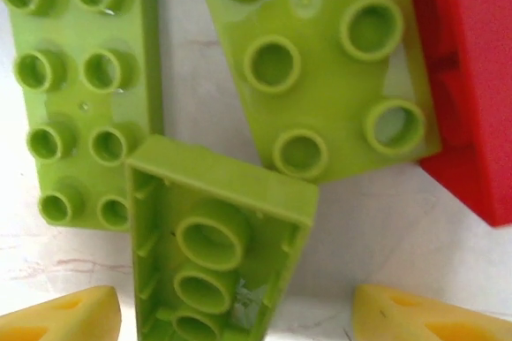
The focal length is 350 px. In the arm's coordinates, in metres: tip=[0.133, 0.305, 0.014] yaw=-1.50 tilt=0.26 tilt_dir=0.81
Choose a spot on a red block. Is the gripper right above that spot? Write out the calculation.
Red block: pixel (471, 82)
Where the gripper would land: (234, 302)
Offset right in the picture ≈ 0.037 m
Offset up in the picture ≈ 0.058 m
Picture right, in the arm's axes = (cos(yaw), sin(yaw)) = (cos(-1.50), sin(-1.50)) = (0.071, -0.997)
Picture up, in the arm's axes = (-sin(yaw), cos(yaw)) = (0.997, 0.071)
Move = offset right × picture right + offset up × picture up = 0.037 × (0.071, -0.997) + 0.058 × (0.997, 0.071) = (0.060, -0.033) m
New position = tip + move = (0.133, 0.305) + (0.060, -0.033) = (0.193, 0.272) m
Length of the move = √(0.060² + (-0.033)²) = 0.068 m
Lined up (within 0.02 m)? 0.068 ≥ 0.02, so no
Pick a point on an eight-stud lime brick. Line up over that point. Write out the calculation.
Eight-stud lime brick: pixel (84, 91)
Where the gripper would land: (234, 302)
Offset right in the picture ≈ -0.032 m
Offset up in the picture ≈ 0.056 m
Picture right, in the arm's axes = (cos(yaw), sin(yaw)) = (cos(-1.50), sin(-1.50)) = (0.071, -0.997)
Picture up, in the arm's axes = (-sin(yaw), cos(yaw)) = (0.997, 0.071)
Move = offset right × picture right + offset up × picture up = -0.032 × (0.071, -0.997) + 0.056 × (0.997, 0.071) = (0.054, 0.036) m
New position = tip + move = (0.133, 0.305) + (0.054, 0.036) = (0.187, 0.341) m
Length of the move = √(0.054² + 0.036²) = 0.065 m
Lined up before the move (within 0.02 m)? 0.065 ≥ 0.02, so no
